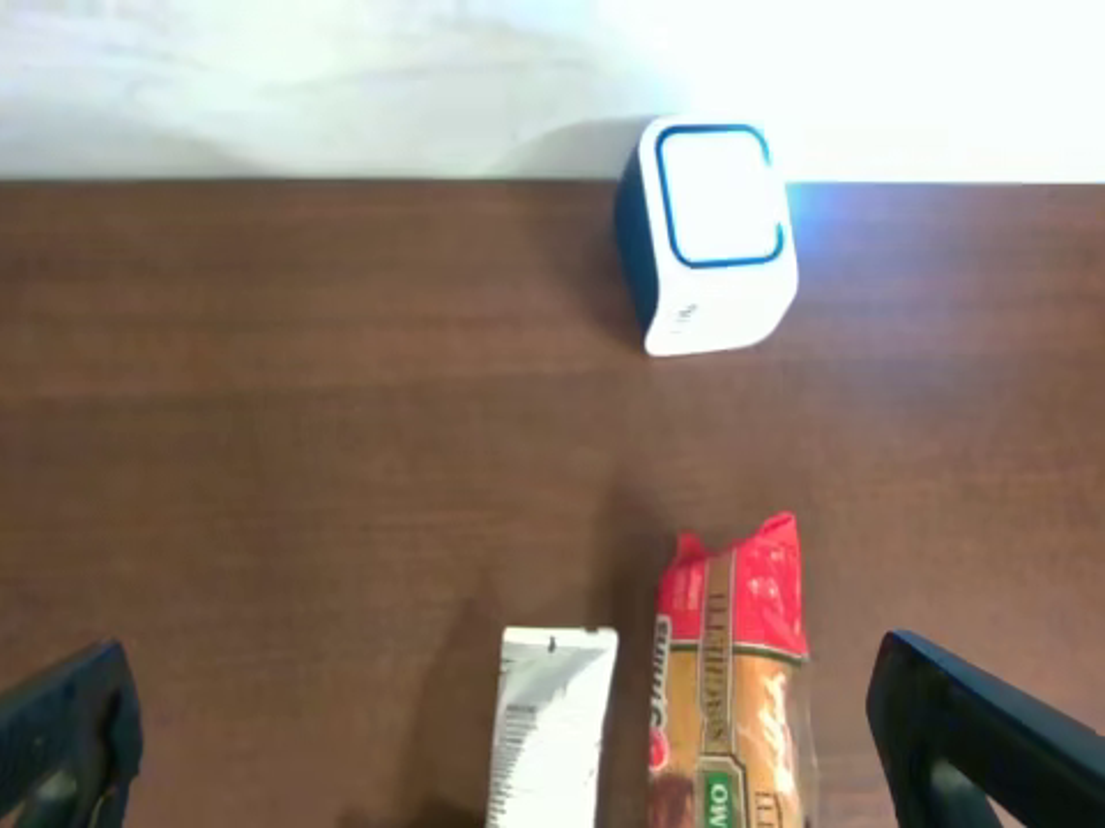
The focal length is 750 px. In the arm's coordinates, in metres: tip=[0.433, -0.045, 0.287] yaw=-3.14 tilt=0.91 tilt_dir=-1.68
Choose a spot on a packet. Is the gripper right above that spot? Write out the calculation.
Packet: pixel (728, 721)
Spot straight below the gripper: (417, 751)
Error right in the image ≈ 0.140 m
Error up in the image ≈ 0.013 m
Image right, in the arm's axes = (cos(yaw), sin(yaw)) = (cos(-3.14), sin(-3.14)) = (-1.000, -0.002)
Image up, in the arm's axes = (-sin(yaw), cos(yaw)) = (0.002, -1.000)
Move = error right × image right + error up × image up = 0.140 × (-1.000, -0.002) + 0.013 × (0.002, -1.000) = (-0.140, -0.013) m
Goal = tip + move = (0.433, -0.045) + (-0.140, -0.013) = (0.293, -0.058) m
Distance to move = √((-0.140)² + (-0.013)²) = 0.141 m
Lined up (within 0.02 m)? 0.141 ≥ 0.02, so no
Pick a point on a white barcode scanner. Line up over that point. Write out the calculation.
White barcode scanner: pixel (703, 228)
Spot straight below the gripper: (417, 751)
Error right in the image ≈ 0.147 m
Error up in the image ≈ 0.283 m
Image right, in the arm's axes = (cos(yaw), sin(yaw)) = (cos(-3.14), sin(-3.14)) = (-1.000, -0.002)
Image up, in the arm's axes = (-sin(yaw), cos(yaw)) = (0.002, -1.000)
Move = error right × image right + error up × image up = 0.147 × (-1.000, -0.002) + 0.283 × (0.002, -1.000) = (-0.146, -0.283) m
Goal = tip + move = (0.433, -0.045) + (-0.146, -0.283) = (0.287, -0.328) m
Distance to move = √((-0.146)² + (-0.283)²) = 0.318 m
Lined up before the move (within 0.02 m)? 0.318 ≥ 0.02, so no
